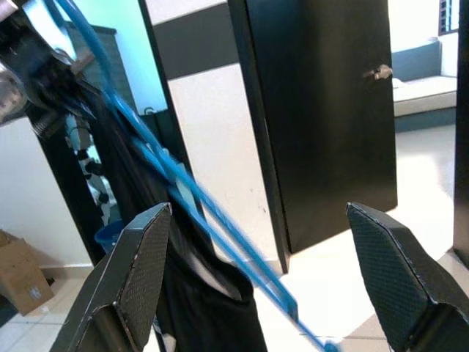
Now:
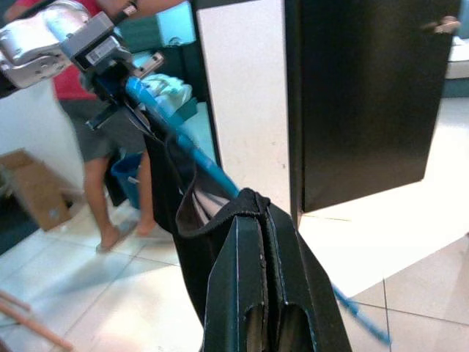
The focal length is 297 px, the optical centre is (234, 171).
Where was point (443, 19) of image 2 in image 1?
[379, 67]
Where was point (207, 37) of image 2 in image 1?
[178, 104]
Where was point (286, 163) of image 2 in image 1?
[266, 207]
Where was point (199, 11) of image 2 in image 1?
[168, 82]
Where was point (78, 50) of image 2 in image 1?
moved
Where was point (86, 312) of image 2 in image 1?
out of view
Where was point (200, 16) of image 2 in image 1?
[169, 86]
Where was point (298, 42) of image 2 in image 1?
[260, 99]
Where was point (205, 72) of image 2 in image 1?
[180, 133]
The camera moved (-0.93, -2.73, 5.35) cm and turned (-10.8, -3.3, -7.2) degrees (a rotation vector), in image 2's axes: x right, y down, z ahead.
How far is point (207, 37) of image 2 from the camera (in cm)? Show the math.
In image 1: (178, 104)
Lens distortion: small
Corrected for the turn = (178, 104) rotated by (10.8, 3.3, 7.2) degrees = (205, 37)
Shift in x = 205 - 207 = -2 px, too small to triangulate
Depth: about 110.1 cm
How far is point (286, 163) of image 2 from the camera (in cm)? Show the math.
In image 1: (266, 207)
Lens distortion: small
Corrected for the turn = (266, 207) rotated by (10.8, 3.3, 7.2) degrees = (282, 156)
Shift in y = 156 - 163 = -7 px, too small to triangulate
Depth: about 122.7 cm
